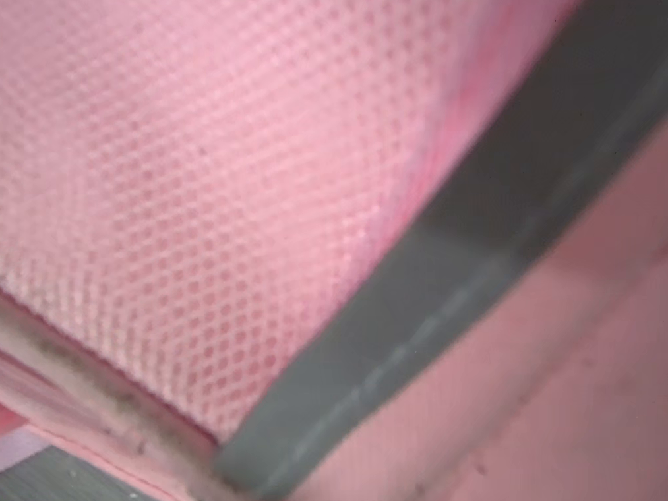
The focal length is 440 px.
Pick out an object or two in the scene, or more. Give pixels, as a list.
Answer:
- grey reflective strip (538,165)

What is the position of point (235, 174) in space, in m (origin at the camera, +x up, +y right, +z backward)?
(0.009, -0.012, -0.056)

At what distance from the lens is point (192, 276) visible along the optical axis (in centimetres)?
6.0

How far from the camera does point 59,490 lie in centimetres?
16.8

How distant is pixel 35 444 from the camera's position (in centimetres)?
16.9

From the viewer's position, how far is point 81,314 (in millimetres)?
63

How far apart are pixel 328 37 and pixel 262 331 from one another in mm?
35

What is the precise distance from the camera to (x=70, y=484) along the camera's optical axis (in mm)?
167

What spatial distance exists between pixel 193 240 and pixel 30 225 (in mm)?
23

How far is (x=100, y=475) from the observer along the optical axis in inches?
6.48

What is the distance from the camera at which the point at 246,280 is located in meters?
0.058

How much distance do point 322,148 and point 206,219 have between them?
0.018 metres

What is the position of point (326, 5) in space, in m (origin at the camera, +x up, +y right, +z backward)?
(0.025, -0.001, -0.048)

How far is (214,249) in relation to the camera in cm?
5.8
